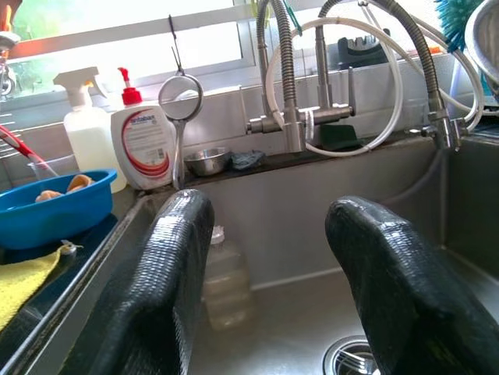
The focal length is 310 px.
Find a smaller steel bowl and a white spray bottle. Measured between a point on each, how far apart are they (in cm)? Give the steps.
Smaller steel bowl: pixel (210, 162), depth: about 51.1 cm
White spray bottle: pixel (87, 124), depth: about 48.7 cm
Gap in the image plane: about 19.8 cm
Depth gap = 51.1 - 48.7 = 2.4 cm
Distance = sqrt(gap in the image plane^2 + depth gap^2) = sqrt(19.8^2 + 2.4^2) = 19.9 cm
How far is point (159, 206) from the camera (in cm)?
51.3
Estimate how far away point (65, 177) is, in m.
0.45
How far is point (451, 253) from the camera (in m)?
0.57
